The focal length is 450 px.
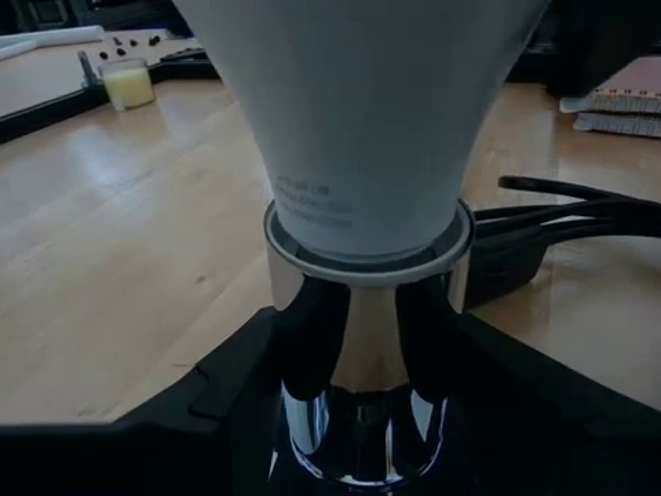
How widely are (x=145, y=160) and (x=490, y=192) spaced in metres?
0.25

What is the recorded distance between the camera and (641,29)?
67mm

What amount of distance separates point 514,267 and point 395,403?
10.2cm

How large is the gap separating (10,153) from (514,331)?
42.7cm

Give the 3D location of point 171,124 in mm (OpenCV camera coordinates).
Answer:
(-146, -114, 409)

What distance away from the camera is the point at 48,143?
0.40m

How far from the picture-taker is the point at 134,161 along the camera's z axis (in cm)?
33.6

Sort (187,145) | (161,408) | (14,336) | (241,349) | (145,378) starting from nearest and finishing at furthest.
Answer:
1. (161,408)
2. (241,349)
3. (145,378)
4. (14,336)
5. (187,145)

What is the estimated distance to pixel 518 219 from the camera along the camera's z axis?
0.18m

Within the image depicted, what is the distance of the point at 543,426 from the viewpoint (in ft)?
0.21

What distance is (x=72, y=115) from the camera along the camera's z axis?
0.46 metres

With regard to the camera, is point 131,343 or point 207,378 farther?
point 131,343

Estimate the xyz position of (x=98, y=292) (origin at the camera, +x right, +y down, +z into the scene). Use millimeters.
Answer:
(-107, 21, 202)

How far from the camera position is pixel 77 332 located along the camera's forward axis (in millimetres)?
181

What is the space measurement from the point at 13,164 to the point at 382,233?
0.40m

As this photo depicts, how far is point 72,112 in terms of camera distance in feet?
1.52

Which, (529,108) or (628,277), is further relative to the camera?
(529,108)

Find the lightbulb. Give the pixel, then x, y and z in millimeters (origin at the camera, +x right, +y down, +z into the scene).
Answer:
(360, 124), at (4, -16, 57)
